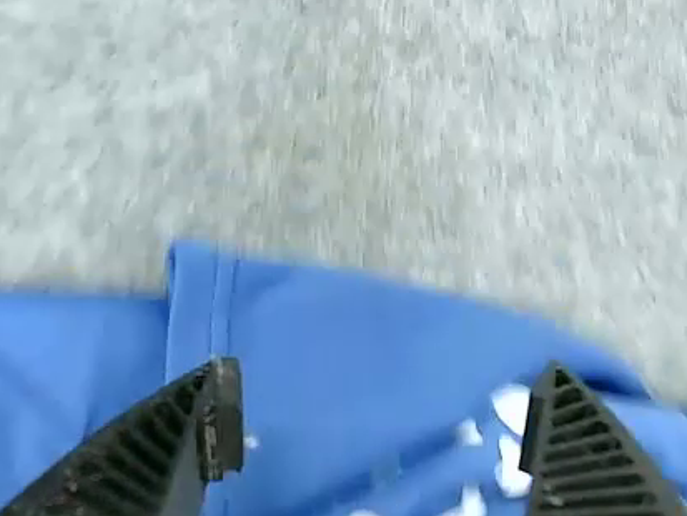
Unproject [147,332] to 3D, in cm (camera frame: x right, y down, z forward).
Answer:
(-5.5, 2.1, 20.7)

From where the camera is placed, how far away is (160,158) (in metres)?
0.215

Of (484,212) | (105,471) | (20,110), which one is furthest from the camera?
(484,212)

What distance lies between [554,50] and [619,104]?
0.119 ft

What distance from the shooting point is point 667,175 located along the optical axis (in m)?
0.319

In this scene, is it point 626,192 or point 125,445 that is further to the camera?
point 626,192

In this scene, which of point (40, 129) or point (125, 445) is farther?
point (40, 129)

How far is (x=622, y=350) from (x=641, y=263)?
1.40 inches

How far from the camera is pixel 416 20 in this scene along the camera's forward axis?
269 mm

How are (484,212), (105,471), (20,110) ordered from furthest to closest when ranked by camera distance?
(484,212), (20,110), (105,471)

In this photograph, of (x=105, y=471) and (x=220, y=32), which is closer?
(x=105, y=471)

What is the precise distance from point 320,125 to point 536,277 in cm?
9.6

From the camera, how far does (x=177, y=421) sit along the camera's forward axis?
0.113m

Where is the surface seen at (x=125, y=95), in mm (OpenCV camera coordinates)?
(-63, -47, 213)

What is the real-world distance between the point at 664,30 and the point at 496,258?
0.141 metres

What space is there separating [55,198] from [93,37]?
0.049m

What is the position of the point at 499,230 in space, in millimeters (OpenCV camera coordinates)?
(54, -10, 271)

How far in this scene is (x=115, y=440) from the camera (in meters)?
0.104

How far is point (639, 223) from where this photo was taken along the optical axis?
307mm

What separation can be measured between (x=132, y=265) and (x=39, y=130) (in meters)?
0.044

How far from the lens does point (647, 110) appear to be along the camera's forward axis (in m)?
0.320

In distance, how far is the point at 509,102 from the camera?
0.284m

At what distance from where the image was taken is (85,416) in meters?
0.195
